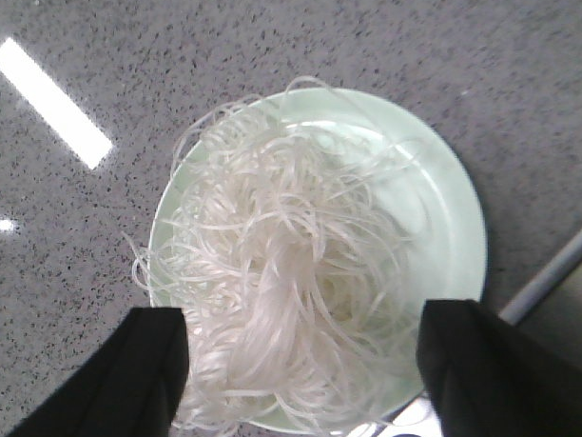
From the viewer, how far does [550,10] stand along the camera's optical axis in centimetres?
26.8

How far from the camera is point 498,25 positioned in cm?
27.3

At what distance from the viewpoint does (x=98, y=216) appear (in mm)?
312

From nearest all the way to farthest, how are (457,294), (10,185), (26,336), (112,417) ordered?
(112,417), (457,294), (26,336), (10,185)

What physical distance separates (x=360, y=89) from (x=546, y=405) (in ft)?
0.778

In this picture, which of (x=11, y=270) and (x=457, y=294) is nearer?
(x=457, y=294)

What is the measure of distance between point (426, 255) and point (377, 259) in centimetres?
2.8

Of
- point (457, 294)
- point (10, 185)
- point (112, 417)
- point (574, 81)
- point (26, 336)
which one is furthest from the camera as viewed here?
point (10, 185)

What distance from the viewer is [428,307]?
105mm

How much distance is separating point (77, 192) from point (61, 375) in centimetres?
11.8

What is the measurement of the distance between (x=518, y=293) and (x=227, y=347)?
0.137 m

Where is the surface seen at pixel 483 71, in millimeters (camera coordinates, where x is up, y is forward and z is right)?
(84, 270, 111)

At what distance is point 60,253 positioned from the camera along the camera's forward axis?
0.313 meters

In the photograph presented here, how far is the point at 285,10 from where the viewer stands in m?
0.309

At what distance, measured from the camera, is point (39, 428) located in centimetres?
7.2

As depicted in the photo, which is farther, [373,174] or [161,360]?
[373,174]

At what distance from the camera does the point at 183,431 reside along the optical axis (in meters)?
0.270

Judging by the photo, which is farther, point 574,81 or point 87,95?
point 87,95

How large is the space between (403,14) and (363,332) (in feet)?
0.633

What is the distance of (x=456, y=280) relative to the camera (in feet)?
0.784

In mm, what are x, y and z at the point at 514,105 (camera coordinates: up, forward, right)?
(63, 262, 124)

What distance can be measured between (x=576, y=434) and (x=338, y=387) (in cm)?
15.6

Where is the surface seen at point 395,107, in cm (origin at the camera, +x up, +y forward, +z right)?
(6.1, 25.5, 5.7)
